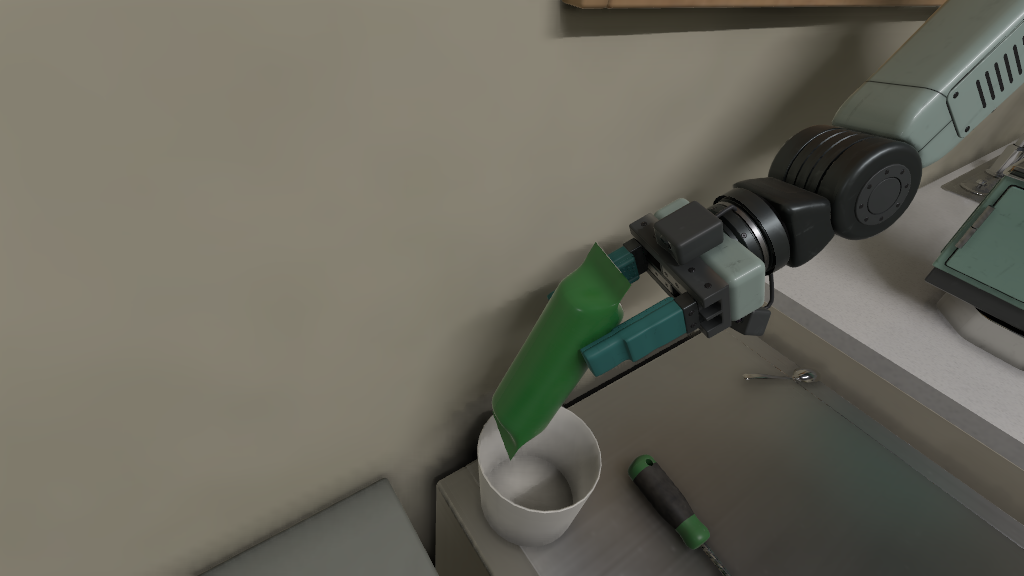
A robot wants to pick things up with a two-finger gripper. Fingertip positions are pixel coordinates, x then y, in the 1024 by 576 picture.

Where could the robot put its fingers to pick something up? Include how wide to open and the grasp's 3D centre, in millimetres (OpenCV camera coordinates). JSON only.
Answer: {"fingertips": [[499, 548], [540, 498]], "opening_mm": 61, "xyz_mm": [8, 213, 435]}

